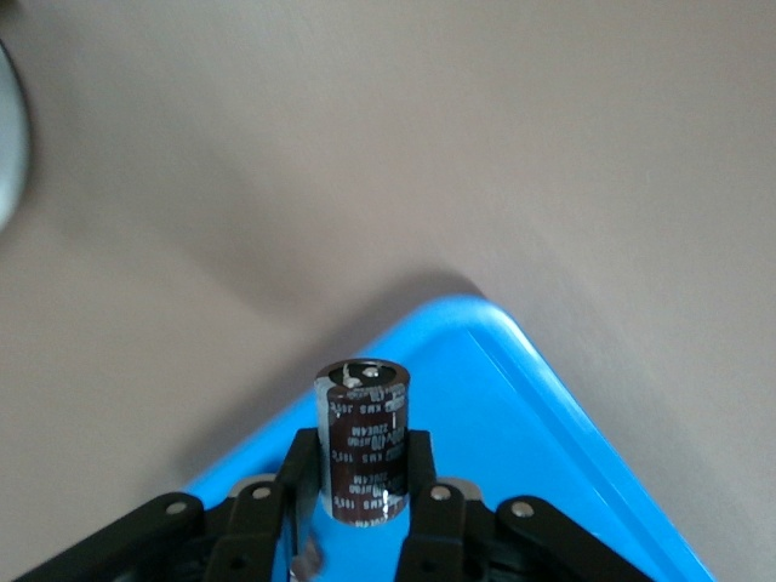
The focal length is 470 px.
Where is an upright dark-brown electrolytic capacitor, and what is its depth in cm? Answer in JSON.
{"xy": [361, 424], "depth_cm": 13.7}
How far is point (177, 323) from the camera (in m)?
0.265
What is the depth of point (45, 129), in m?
0.237
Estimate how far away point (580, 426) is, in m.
0.254
